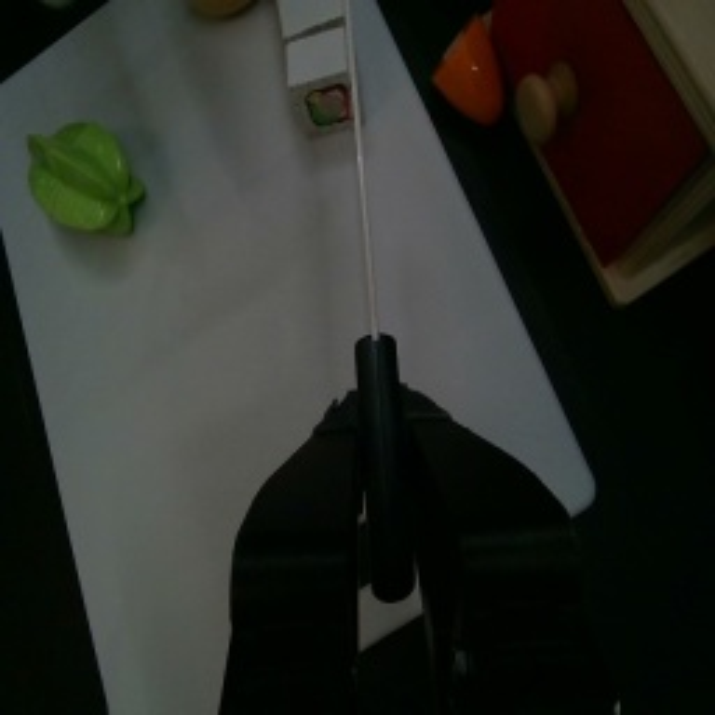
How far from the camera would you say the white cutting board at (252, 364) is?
It's roughly 247 mm from the lens.
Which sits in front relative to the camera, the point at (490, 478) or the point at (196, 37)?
The point at (490, 478) sits closer.
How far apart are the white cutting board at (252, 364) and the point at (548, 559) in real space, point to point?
Close to 199 mm.
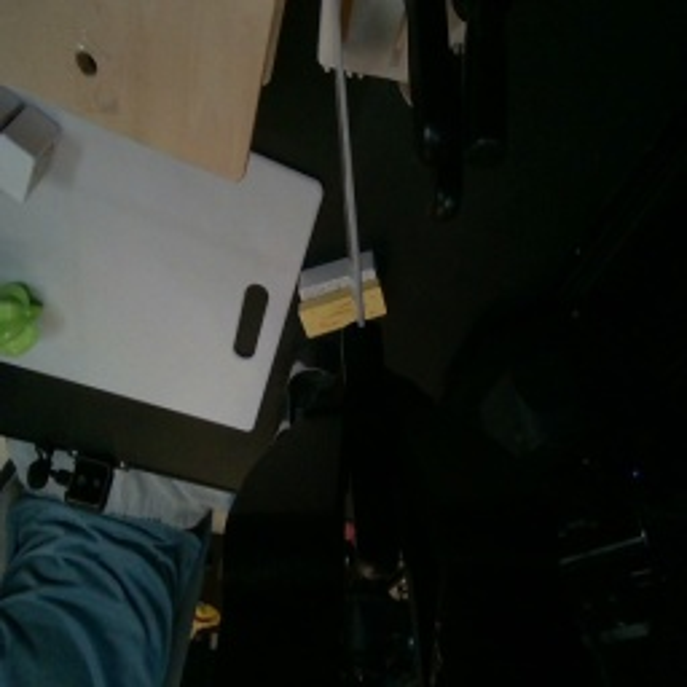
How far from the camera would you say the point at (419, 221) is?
It's roughly 365 mm from the lens.
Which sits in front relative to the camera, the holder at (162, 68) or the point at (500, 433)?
The holder at (162, 68) sits closer.
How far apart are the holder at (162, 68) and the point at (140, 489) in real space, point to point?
Close to 720 mm.
